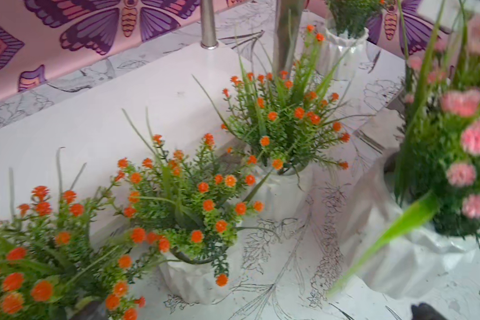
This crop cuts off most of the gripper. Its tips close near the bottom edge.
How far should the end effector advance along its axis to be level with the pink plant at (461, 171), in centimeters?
5.5 cm
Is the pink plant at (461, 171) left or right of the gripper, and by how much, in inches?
right by 3.6 in
